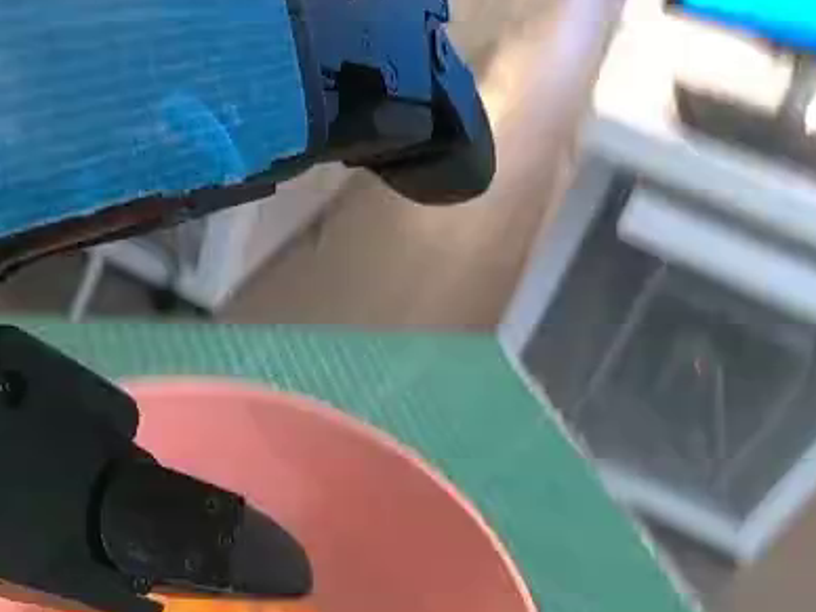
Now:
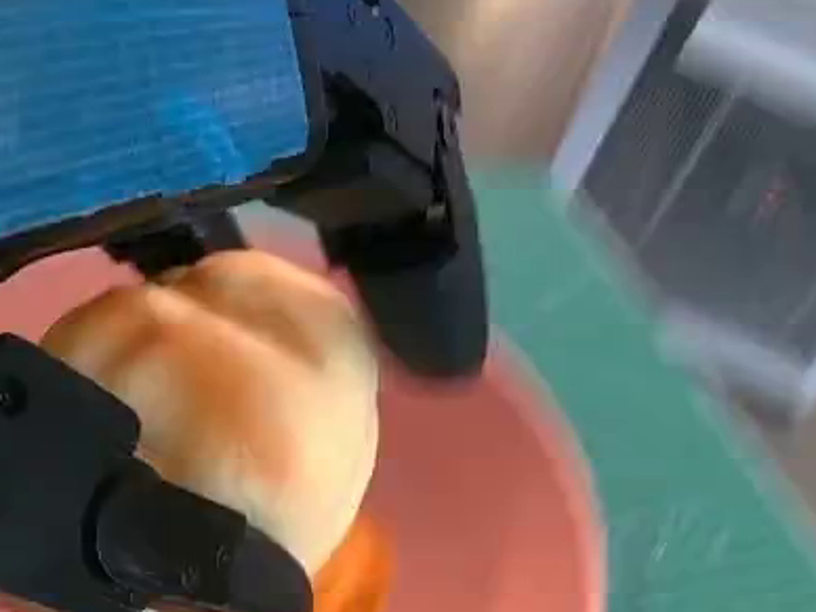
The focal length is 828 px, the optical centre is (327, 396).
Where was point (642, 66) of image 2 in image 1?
[578, 247]
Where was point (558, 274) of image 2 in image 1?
[507, 432]
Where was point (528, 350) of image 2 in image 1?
[482, 499]
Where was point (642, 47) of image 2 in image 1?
[578, 231]
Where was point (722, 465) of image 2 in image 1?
[657, 607]
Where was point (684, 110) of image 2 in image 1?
[613, 293]
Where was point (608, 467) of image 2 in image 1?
[555, 607]
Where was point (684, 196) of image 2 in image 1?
[620, 362]
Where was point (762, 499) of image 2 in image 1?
out of view
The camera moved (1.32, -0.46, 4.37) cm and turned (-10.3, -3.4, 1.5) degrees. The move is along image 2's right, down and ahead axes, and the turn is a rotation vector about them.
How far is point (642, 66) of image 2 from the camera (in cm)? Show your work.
In image 1: (578, 247)
Lens distortion: small
Without the rotation = (578, 247) rotated by (10.3, 3.4, -1.5) degrees = (641, 74)
Parallax in y = 74 − 66 = 8 px, too small to triangulate
Estimated depth ≈ 98.7 cm
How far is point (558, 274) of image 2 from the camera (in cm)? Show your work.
In image 1: (507, 432)
Lens distortion: small
Without the rotation = (507, 432) rotated by (10.3, 3.4, -1.5) degrees = (560, 276)
Parallax in x = 560 − 558 = 2 px, too small to triangulate
Estimated depth ≈ 45.8 cm
